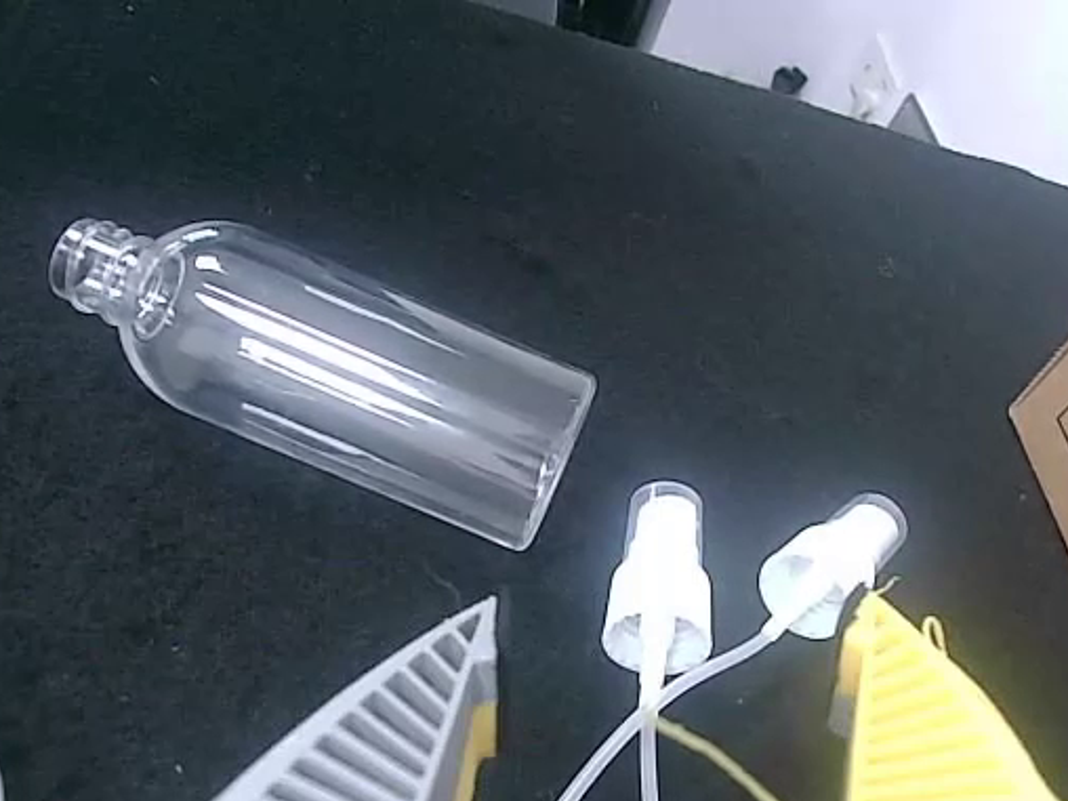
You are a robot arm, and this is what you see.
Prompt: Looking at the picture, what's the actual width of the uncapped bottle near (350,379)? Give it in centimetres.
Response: 4.5 cm.

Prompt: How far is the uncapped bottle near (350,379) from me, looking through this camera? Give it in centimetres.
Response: 20.5 cm.

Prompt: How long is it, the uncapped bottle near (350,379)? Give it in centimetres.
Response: 12.1 cm.

